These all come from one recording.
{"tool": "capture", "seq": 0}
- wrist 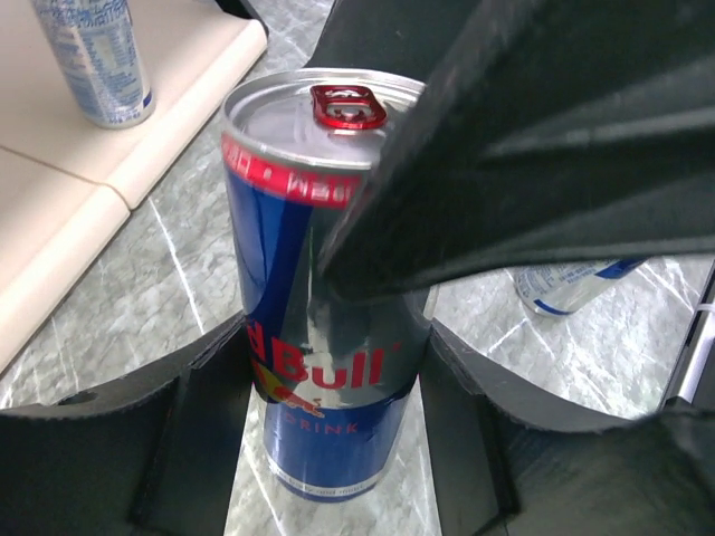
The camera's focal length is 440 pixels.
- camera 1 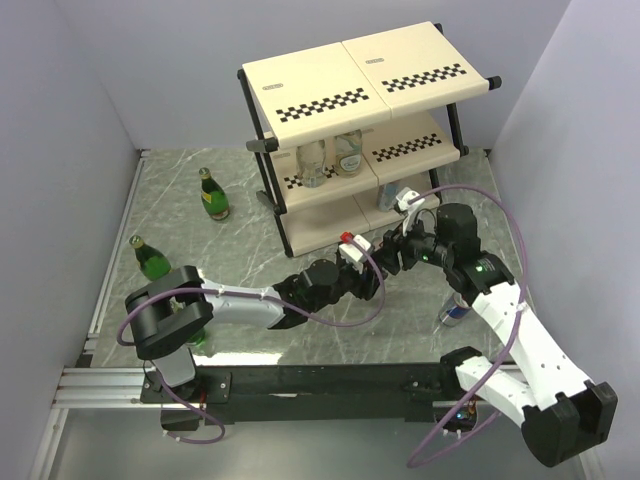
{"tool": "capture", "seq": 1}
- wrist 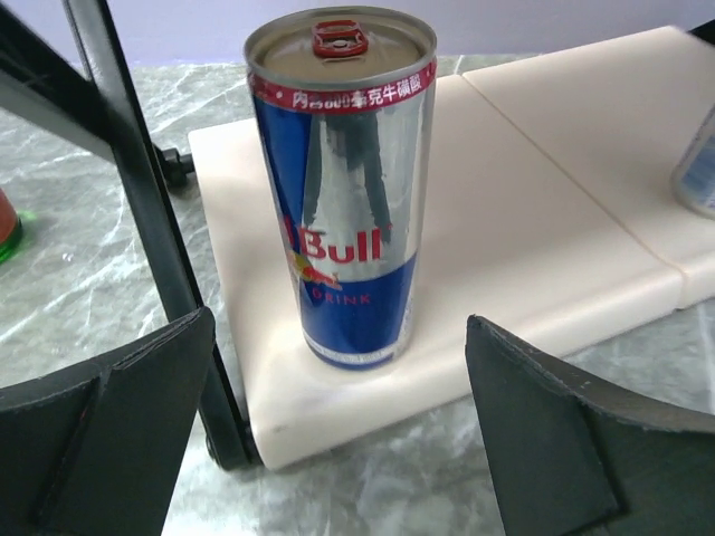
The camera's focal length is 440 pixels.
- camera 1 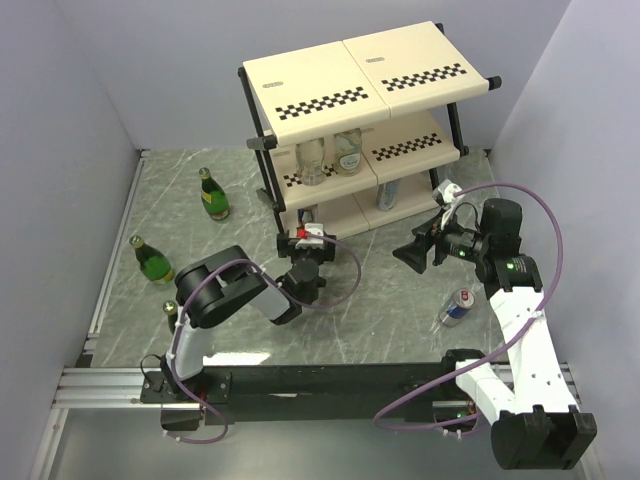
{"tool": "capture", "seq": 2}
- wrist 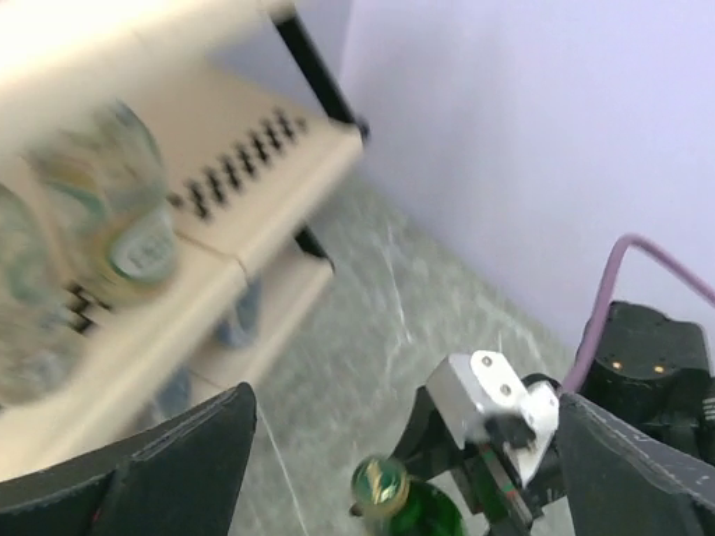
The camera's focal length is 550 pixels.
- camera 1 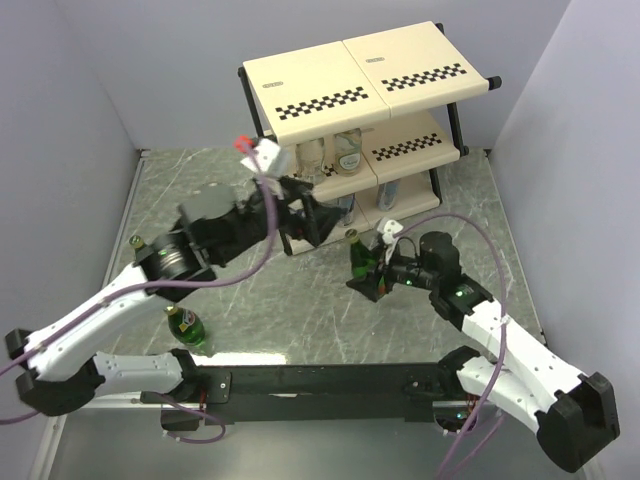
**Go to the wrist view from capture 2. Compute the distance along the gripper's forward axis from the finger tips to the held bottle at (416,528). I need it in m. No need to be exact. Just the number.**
0.04

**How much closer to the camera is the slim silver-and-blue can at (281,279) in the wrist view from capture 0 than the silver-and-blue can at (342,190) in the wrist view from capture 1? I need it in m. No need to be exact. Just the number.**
0.03

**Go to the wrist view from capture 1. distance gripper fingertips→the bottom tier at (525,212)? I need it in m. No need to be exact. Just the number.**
0.17

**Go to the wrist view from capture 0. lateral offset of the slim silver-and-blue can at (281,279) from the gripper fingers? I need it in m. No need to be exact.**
0.01 left

